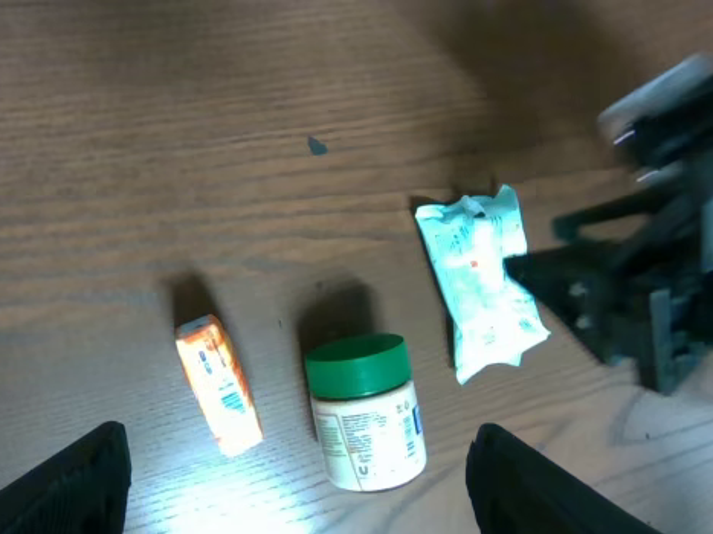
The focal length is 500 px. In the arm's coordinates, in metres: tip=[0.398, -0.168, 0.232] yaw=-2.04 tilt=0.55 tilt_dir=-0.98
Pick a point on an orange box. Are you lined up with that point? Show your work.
Orange box: pixel (211, 365)
Going straight down, the gripper lands at: (196, 339)
Error right in the picture ≈ 0.009 m
Error up in the picture ≈ -0.015 m
Picture right, in the arm's axes = (cos(yaw), sin(yaw)) = (cos(-2.04), sin(-2.04)) = (-0.452, -0.892)
Picture up, in the arm's axes = (-sin(yaw), cos(yaw)) = (0.892, -0.452)
Move = error right * picture right + error up * picture up = 0.009 * (-0.452, -0.892) + (-0.015) * (0.892, -0.452) = (-0.017, -0.001) m
Target = tip + move = (0.398, -0.168) + (-0.017, -0.001) = (0.381, -0.169) m
Length of the move = sqrt((-0.017)^2 + (-0.001)^2) = 0.017 m
Lined up (within 0.02 m)? 0.017 < 0.02, so yes
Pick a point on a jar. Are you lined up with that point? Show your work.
Jar: pixel (358, 368)
Going straight down, the gripper lands at: (196, 339)
Error right in the picture ≈ 0.092 m
Error up in the picture ≈ -0.018 m
Picture right, in the arm's axes = (cos(yaw), sin(yaw)) = (cos(-2.04), sin(-2.04)) = (-0.452, -0.892)
Picture up, in the arm's axes = (-sin(yaw), cos(yaw)) = (0.892, -0.452)
Move = error right * picture right + error up * picture up = 0.092 * (-0.452, -0.892) + (-0.018) * (0.892, -0.452) = (-0.058, -0.074) m
Target = tip + move = (0.398, -0.168) + (-0.058, -0.074) = (0.340, -0.242) m
Length of the move = sqrt((-0.058)^2 + (-0.074)^2) = 0.094 m
Lined up (within 0.02 m)? 0.094 >= 0.02, so no
